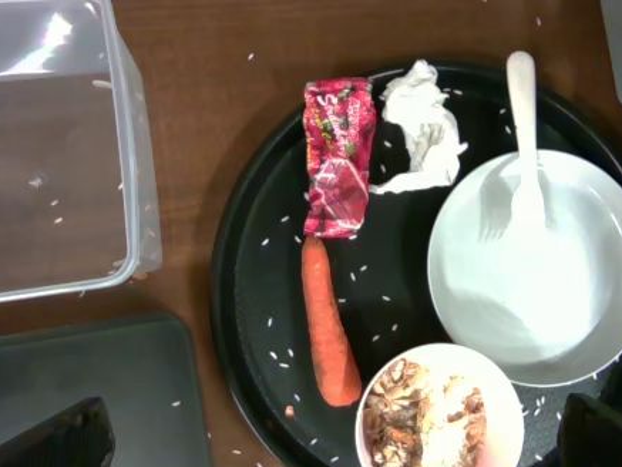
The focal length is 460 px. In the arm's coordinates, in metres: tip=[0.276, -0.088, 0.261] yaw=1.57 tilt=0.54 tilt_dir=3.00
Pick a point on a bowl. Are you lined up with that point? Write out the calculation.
Bowl: pixel (441, 427)
Spot straight below the gripper: (307, 329)
Gap right in the picture ≈ 0.101 m
Gap up in the picture ≈ -0.072 m
Picture right, in the arm's axes = (cos(yaw), sin(yaw)) = (cos(1.57), sin(1.57)) = (0.001, 1.000)
Picture up, in the arm's axes = (-sin(yaw), cos(yaw)) = (-1.000, 0.001)
Move = gap right * picture right + gap up * picture up = 0.101 * (0.001, 1.000) + (-0.072) * (-1.000, 0.001) = (0.072, 0.101) m
Goal = tip + move = (0.276, -0.088) + (0.072, 0.101) = (0.348, 0.013) m
Distance to move = sqrt(0.072^2 + 0.101^2) = 0.124 m
Lined up (within 0.02 m)? 0.124 >= 0.02, so no
